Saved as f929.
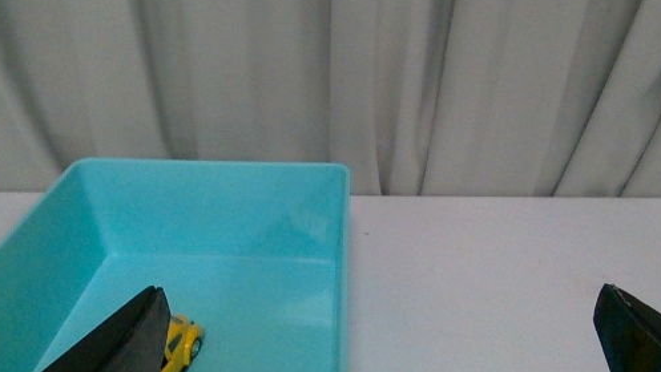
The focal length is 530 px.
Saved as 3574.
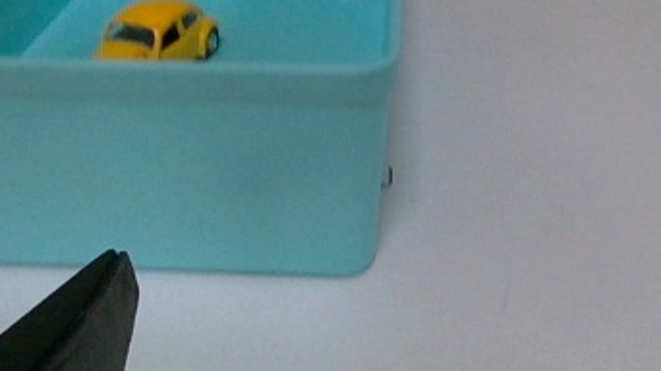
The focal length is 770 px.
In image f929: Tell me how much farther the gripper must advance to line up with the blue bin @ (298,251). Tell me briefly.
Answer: 0.310 m more.
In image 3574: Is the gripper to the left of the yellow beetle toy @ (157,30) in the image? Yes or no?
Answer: No
